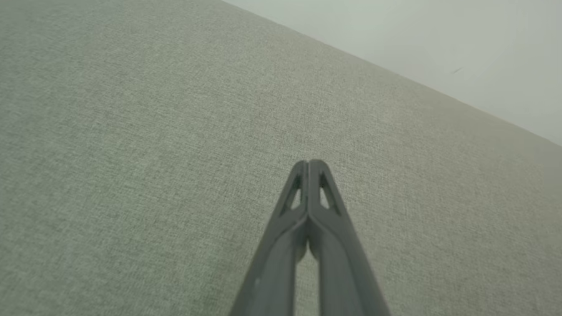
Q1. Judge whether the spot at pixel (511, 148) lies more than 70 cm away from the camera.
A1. No.

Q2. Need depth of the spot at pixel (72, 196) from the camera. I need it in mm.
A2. 164

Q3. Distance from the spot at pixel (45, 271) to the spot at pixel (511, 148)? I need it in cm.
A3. 44.5

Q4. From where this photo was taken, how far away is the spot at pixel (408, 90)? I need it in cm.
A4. 37.3

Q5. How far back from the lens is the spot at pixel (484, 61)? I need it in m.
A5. 0.563

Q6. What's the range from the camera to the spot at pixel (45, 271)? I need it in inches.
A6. 5.4

